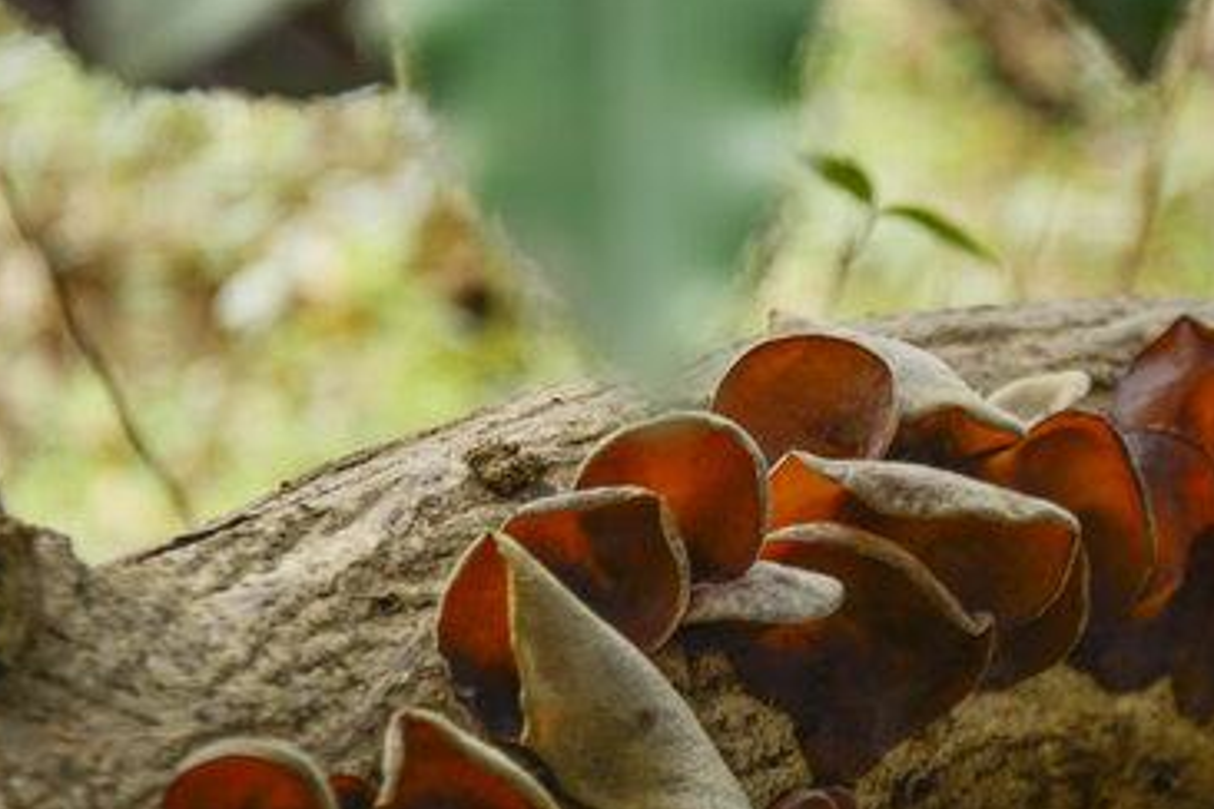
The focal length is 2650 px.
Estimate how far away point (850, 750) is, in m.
0.397
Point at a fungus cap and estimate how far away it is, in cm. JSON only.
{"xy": [615, 717], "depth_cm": 36.3}
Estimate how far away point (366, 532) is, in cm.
40.1
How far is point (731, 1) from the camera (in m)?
0.265
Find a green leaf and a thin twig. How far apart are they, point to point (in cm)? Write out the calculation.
Green leaf: pixel (943, 230), depth ≈ 56.7 cm
Thin twig: pixel (91, 346), depth ≈ 61.1 cm
Offset across the image ≈ 19.6 cm
Depth offset = 61.1 − 56.7 = 4.4 cm
Distance = √(offset across the image² + depth offset²) = √(19.6² + 4.4²) = 20.1 cm
